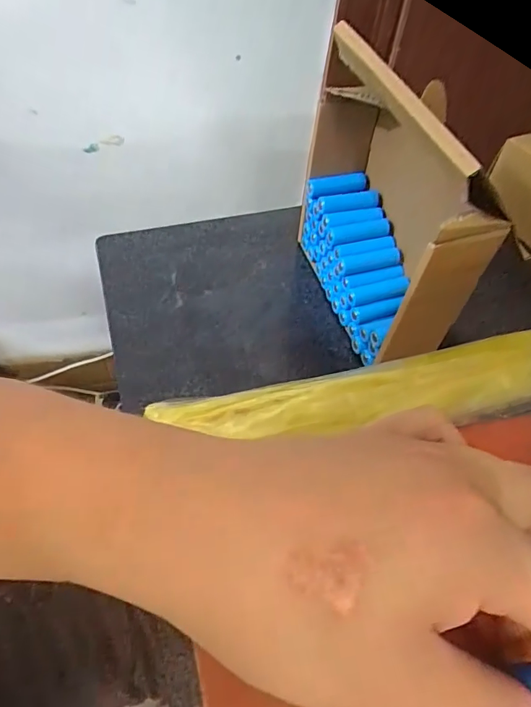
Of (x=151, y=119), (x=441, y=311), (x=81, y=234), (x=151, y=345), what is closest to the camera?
(x=441, y=311)

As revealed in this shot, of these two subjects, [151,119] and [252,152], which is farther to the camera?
[252,152]

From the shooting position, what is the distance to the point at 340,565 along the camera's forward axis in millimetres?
115

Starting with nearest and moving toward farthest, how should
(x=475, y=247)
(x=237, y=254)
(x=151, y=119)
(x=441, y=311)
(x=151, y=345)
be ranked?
(x=475, y=247)
(x=441, y=311)
(x=151, y=345)
(x=237, y=254)
(x=151, y=119)

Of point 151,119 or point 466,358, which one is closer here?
point 466,358

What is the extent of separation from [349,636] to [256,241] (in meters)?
0.37

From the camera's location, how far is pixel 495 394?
0.714ft

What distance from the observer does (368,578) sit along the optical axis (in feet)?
0.37

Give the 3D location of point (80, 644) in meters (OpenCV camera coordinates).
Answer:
(-0.130, 0.205, 0.331)

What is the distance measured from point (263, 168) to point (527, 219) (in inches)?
15.89

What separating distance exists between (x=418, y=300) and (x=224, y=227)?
225 millimetres

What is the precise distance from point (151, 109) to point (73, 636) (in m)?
0.57

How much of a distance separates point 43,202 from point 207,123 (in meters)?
0.25

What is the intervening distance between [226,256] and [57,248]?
39.1 cm

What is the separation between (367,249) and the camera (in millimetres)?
375

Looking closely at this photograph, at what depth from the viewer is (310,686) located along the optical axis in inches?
4.75

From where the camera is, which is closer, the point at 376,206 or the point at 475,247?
the point at 475,247

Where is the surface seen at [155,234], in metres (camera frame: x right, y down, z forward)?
(-0.104, -0.112, 0.444)

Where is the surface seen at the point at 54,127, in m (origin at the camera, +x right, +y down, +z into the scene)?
(-0.259, -0.277, 0.577)

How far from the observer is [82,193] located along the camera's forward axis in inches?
24.50

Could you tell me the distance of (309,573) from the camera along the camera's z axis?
0.12m

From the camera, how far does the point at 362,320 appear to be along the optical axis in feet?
1.21

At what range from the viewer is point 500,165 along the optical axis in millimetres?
454
